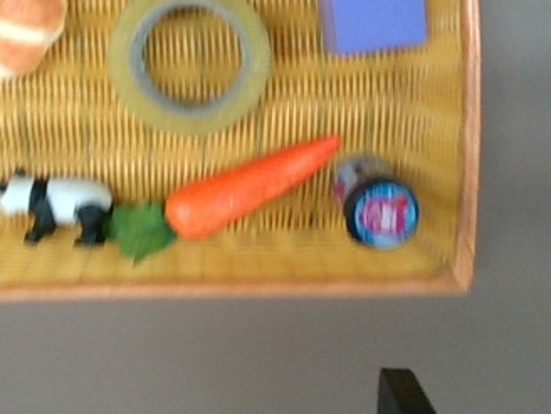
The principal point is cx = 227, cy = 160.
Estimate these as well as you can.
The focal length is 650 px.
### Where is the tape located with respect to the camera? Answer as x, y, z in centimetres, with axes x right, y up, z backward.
(-4.4, 3.4, -45.8)

